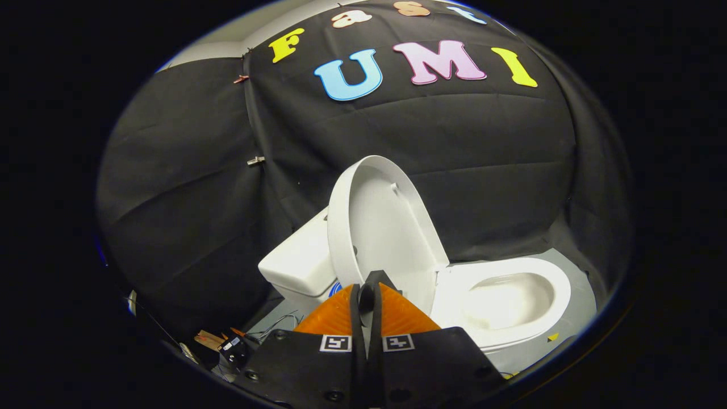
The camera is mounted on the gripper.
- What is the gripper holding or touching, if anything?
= It is in front of the raised white toilet lid, but the photo doesn't show clearly whether it is touching it.
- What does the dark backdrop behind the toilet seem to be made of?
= It seems to be made of black cloth.
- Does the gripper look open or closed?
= The gripper looks closed or nearly closed, with its two fingers close together.
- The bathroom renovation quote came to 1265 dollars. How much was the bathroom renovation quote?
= The quote was 1265 dollars.
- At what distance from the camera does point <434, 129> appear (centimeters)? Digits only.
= 65.8
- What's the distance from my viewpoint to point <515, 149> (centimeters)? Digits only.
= 58.8
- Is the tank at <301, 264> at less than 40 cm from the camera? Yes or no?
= yes
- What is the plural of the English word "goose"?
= Geese
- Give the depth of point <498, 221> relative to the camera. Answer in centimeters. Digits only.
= 77.3
